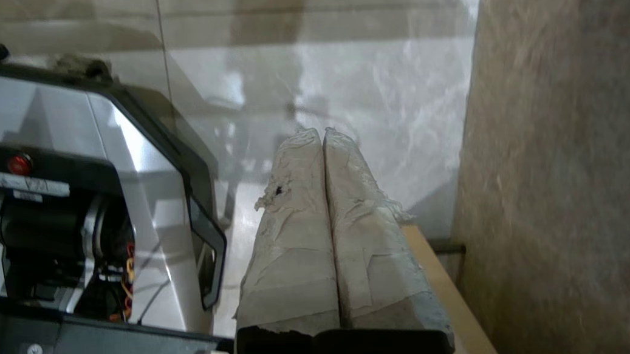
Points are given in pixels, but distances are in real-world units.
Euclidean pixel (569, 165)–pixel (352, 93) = 35.2 centimetres
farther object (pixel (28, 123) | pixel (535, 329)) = pixel (535, 329)
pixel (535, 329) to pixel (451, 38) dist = 47.6 centimetres
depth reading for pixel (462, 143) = 77.4 centimetres
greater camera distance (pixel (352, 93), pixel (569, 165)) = pixel (352, 93)
